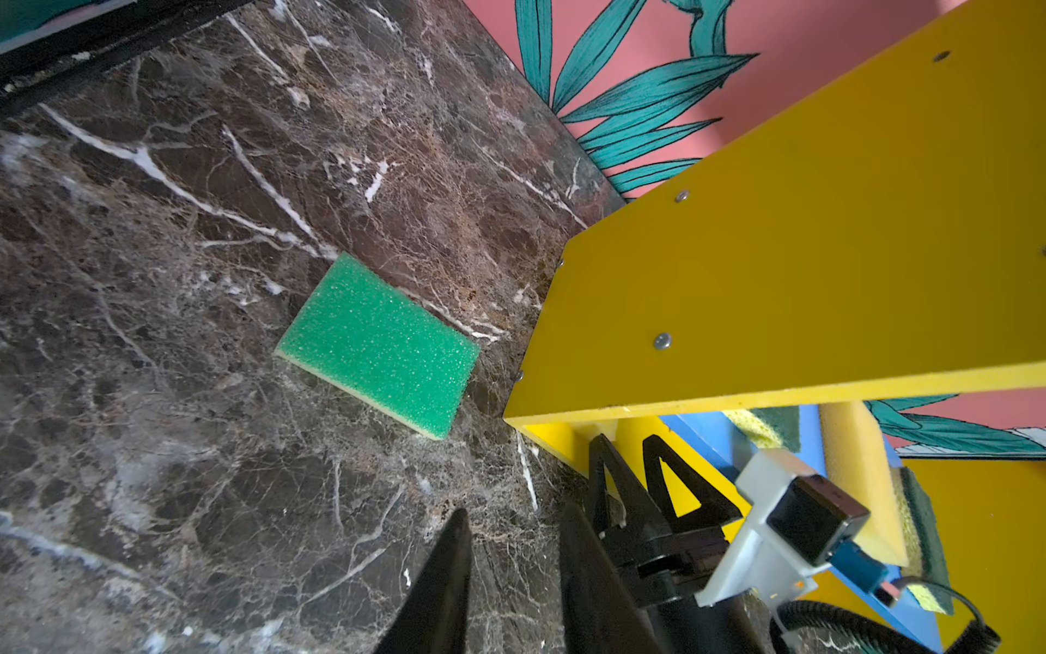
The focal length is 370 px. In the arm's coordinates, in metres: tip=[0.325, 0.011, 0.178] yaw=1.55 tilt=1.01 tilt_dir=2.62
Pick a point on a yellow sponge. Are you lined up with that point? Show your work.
Yellow sponge: pixel (855, 448)
Where the gripper would land if lowered vertically: (335, 494)
Offset right in the image ≈ 0.350 m
Offset up in the image ≈ 0.025 m
Image right, in the arm's axes = (cos(yaw), sin(yaw)) = (cos(1.55), sin(1.55)) = (0.021, 1.000)
Image up, in the arm's axes = (-sin(yaw), cos(yaw)) = (-1.000, 0.021)
Move = offset right · image right + offset up · image up = 0.350 · (0.021, 1.000) + 0.025 · (-1.000, 0.021) = (-0.018, 0.351) m
New position = tip + move = (0.325, 0.011) + (-0.018, 0.351) = (0.307, 0.362) m
Distance to move = √((-0.018)² + 0.351²) = 0.351 m
Lined up (within 0.02 m)? 0.351 ≥ 0.02, so no
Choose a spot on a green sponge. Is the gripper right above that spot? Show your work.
Green sponge: pixel (361, 337)
Where the gripper would land if lowered vertically: (335, 494)
Offset right in the image ≈ -0.004 m
Offset up in the image ≈ 0.084 m
Image right, in the arm's axes = (cos(yaw), sin(yaw)) = (cos(1.55), sin(1.55)) = (0.021, 1.000)
Image up, in the arm's axes = (-sin(yaw), cos(yaw)) = (-1.000, 0.021)
Move = offset right · image right + offset up · image up = -0.004 · (0.021, 1.000) + 0.084 · (-1.000, 0.021) = (-0.084, -0.002) m
New position = tip + move = (0.325, 0.011) + (-0.084, -0.002) = (0.241, 0.009) m
Distance to move = √((-0.084)² + (-0.002)²) = 0.084 m
Lined up (within 0.02 m)? 0.084 ≥ 0.02, so no
